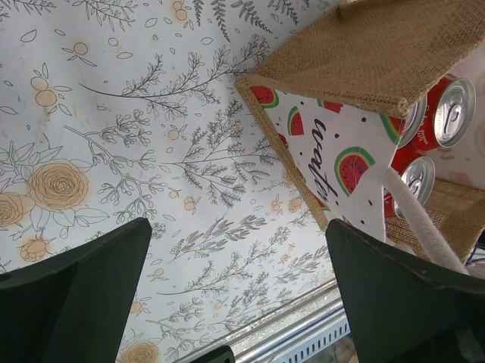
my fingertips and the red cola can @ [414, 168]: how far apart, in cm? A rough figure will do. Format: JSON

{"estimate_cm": 16}

